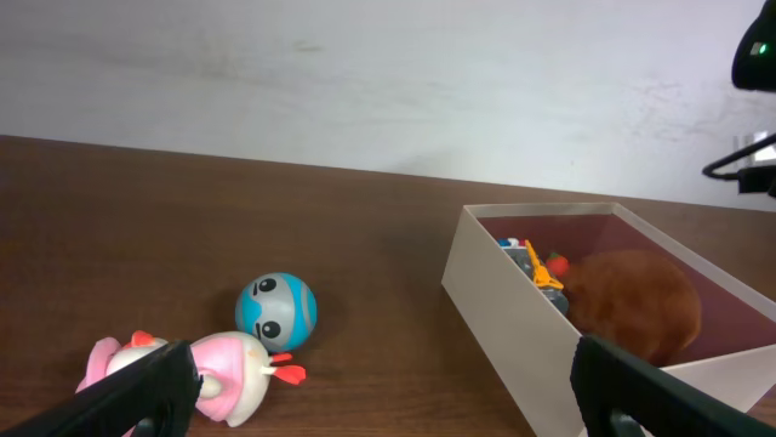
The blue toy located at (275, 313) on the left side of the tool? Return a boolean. true
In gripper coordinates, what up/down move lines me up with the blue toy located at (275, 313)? 10.5 cm down
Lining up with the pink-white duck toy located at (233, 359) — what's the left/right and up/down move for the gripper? 9.2 cm to the left, 10.6 cm down
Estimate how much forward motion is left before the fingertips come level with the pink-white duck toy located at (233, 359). 10.2 cm
